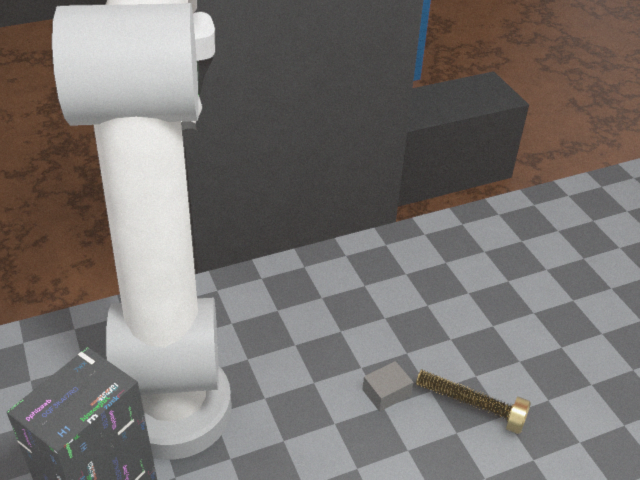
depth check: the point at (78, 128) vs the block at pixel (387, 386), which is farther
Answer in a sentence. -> Looking at the point at (78, 128) and the block at pixel (387, 386), the one further back is the point at (78, 128).
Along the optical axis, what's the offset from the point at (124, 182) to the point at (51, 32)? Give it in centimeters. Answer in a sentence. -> Measured from the camera, the point at (51, 32) sits behind the point at (124, 182) by 237.6 centimeters.
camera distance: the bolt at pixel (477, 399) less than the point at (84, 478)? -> No.
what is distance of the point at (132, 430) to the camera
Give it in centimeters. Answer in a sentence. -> From where the picture was taken, the point at (132, 430) is about 74.1 centimeters away.
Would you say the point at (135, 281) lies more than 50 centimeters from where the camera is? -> Yes.
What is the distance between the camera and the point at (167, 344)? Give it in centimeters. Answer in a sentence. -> The point at (167, 344) appears at a camera distance of 76.4 centimeters.
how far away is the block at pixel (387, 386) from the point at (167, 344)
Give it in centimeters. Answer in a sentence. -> A string stretched from the point at (167, 344) to the block at pixel (387, 386) would measure 25.9 centimeters.
